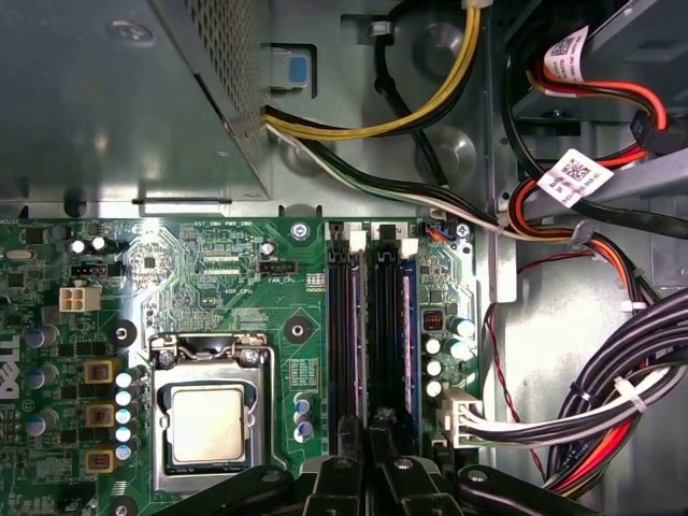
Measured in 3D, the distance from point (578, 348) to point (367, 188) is 135 mm.
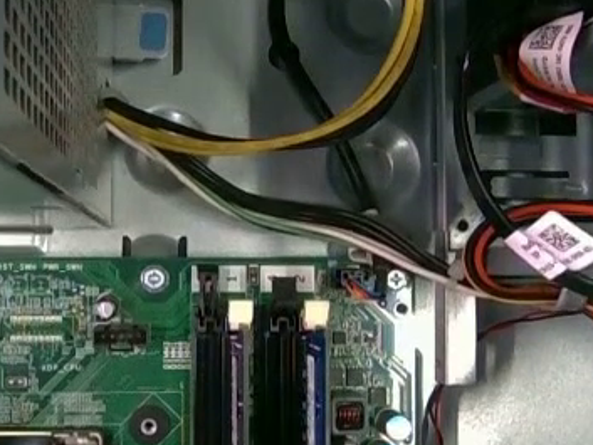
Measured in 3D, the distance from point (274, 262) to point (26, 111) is 124 mm.
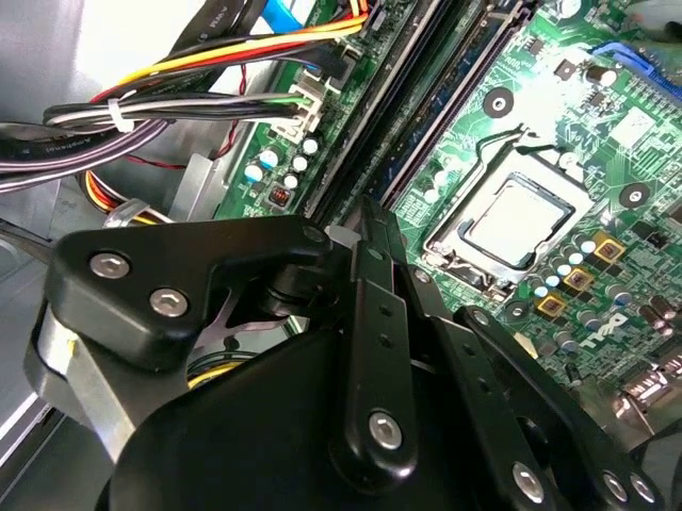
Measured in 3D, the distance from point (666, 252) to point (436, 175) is 116 mm.
